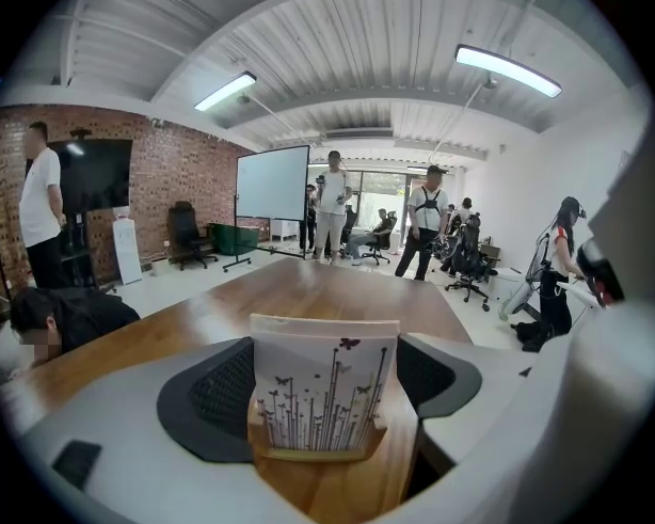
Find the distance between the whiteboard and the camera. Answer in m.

1.88 metres

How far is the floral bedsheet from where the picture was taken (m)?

not visible

